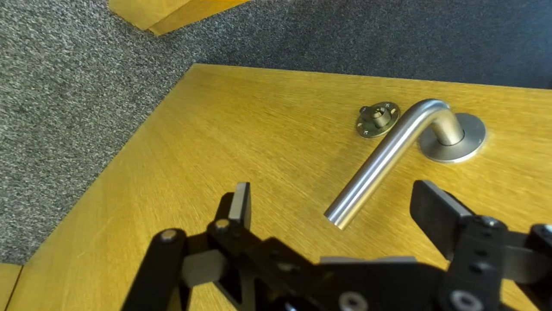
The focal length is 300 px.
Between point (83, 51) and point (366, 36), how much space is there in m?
1.193

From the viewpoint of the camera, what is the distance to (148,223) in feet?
1.792

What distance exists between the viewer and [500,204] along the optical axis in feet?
0.659

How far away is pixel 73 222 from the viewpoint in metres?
0.913

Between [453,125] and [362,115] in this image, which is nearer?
[453,125]

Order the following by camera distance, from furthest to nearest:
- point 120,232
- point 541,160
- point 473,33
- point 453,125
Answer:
1. point 473,33
2. point 120,232
3. point 453,125
4. point 541,160

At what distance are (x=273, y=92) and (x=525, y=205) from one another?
15.42 inches

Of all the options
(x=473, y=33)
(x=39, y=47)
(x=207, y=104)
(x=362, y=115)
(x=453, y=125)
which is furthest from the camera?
(x=473, y=33)

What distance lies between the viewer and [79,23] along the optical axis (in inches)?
35.60

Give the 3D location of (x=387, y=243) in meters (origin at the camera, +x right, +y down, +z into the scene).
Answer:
(0.093, 0.070, 0.235)

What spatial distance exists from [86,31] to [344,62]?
1053 mm

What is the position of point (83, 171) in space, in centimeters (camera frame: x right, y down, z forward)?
(-65.2, 5.7, 102.1)

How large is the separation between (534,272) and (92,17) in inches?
44.76

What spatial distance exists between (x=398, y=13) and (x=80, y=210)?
64.08 inches

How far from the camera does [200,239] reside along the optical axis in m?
0.116

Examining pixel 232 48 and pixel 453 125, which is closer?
pixel 453 125

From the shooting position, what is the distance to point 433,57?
1.708m

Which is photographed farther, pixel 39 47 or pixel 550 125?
pixel 39 47

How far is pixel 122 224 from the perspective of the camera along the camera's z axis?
62.7 cm

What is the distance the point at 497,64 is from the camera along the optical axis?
203.1 cm

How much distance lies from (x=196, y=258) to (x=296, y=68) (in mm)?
1275

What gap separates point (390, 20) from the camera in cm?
148.0

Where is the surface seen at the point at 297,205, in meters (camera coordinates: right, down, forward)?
(0.028, 0.055, 0.323)
